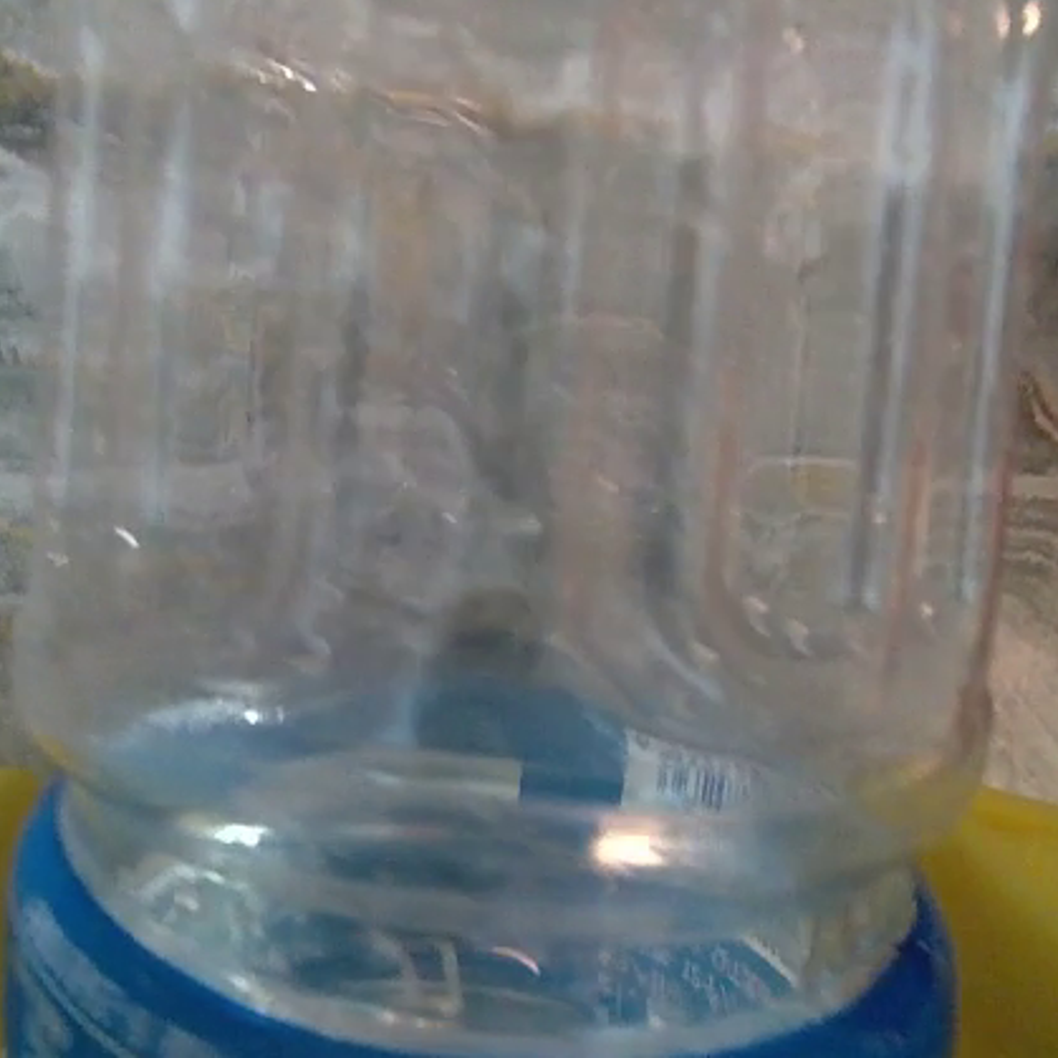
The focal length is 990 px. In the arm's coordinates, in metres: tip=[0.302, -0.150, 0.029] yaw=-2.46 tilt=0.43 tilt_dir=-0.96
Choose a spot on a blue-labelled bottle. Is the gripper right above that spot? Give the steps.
Blue-labelled bottle: pixel (544, 210)
Going straight down, the gripper lands at: (442, 826)
Offset right in the picture ~ 0.012 m
Offset up in the picture ~ 0.060 m
Picture right, in the arm's axes = (cos(yaw), sin(yaw)) = (cos(-2.46), sin(-2.46)) = (-0.777, -0.630)
Picture up, in the arm's axes = (-sin(yaw), cos(yaw)) = (0.630, -0.777)
Move = offset right * picture right + offset up * picture up = 0.012 * (-0.777, -0.630) + 0.060 * (0.630, -0.777) = (0.028, -0.054) m
New position = tip + move = (0.302, -0.150) + (0.028, -0.054) = (0.330, -0.204) m
Distance to move = sqrt(0.028**2 + (-0.054)**2) = 0.061 m
Lined up (within 0.02 m)? 0.061 >= 0.02, so no
